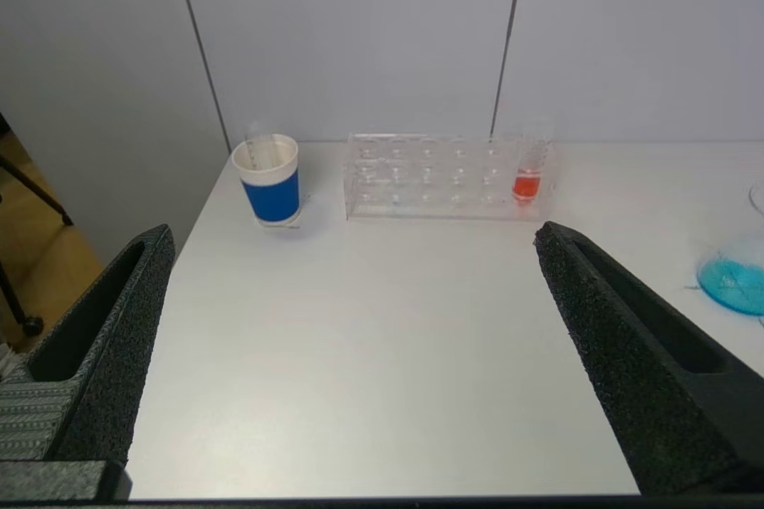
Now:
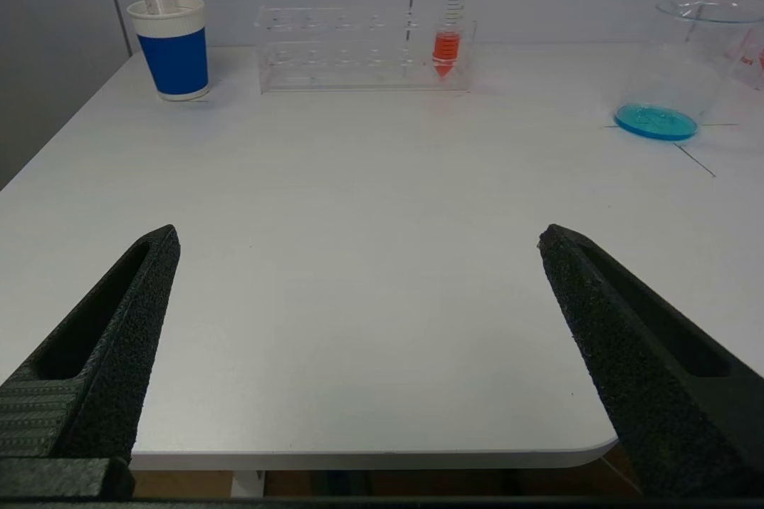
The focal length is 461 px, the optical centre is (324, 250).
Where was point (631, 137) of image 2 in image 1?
[712, 305]
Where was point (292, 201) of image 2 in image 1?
[372, 375]
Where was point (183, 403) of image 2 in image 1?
out of view
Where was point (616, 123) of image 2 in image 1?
[698, 284]
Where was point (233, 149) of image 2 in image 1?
[321, 299]
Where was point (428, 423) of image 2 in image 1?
out of view
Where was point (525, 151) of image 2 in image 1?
hidden
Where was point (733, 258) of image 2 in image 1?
out of view
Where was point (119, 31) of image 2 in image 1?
[220, 128]
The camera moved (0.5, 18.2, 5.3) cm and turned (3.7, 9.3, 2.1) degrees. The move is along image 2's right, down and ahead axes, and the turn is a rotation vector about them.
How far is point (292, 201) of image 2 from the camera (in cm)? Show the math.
Same point in image 1: (372, 375)
Lens distortion: small
Without the rotation = (372, 375) rotated by (-3.7, -9.3, -2.1) degrees = (302, 406)
Disparity in y = 406 - 201 = 205 px
Pixels from centre = 406 - 250 = 156 px
Depth = (focal length * move down - pixels from centre * move ahead) / disparity = (461 * 18.2 - 156 * 5.3) / 205 = (8390.2 - 826.8) / 205 = 7563.4 / 205 = 36.9 cm
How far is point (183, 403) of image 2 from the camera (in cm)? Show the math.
Same point in image 1: out of view, so can't triangulate
Depth ~ 23.3 cm
